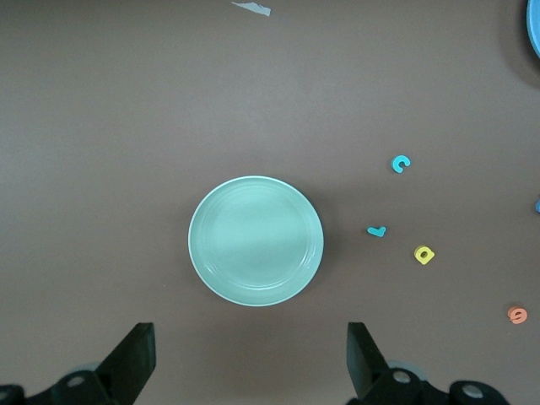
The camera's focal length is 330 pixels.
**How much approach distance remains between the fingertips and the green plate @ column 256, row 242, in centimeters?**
33.5 cm

